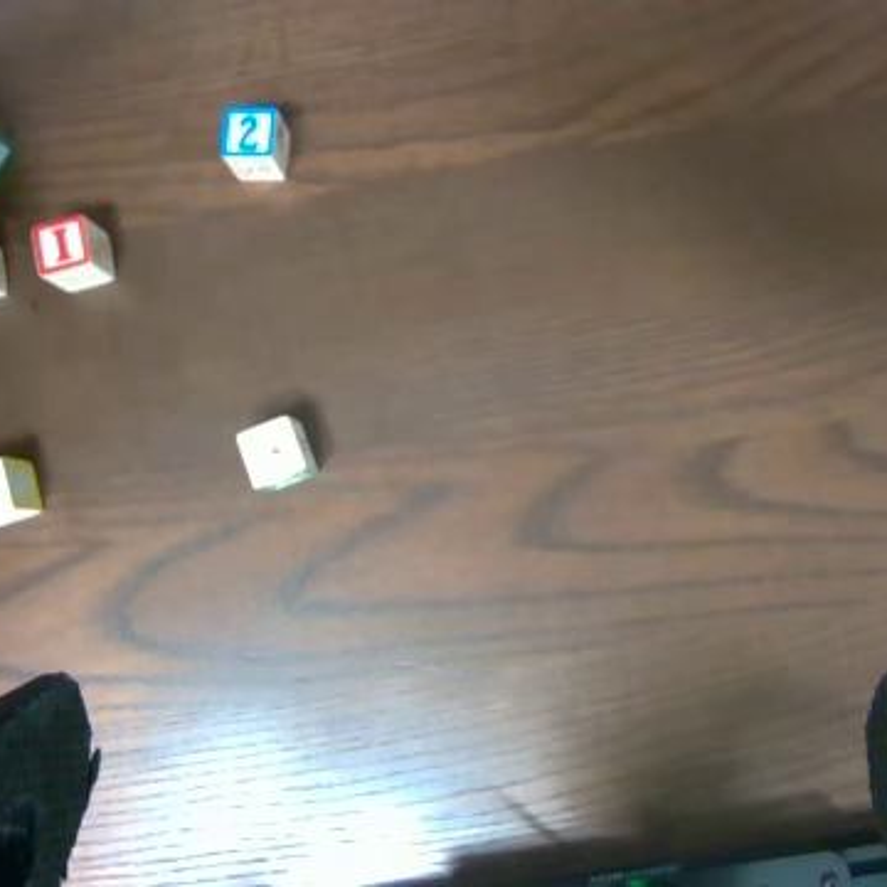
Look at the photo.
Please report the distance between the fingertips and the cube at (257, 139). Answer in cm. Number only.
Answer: 41.3
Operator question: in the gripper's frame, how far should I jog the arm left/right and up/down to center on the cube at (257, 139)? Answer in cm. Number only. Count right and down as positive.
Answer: [-11.7, -3.9]
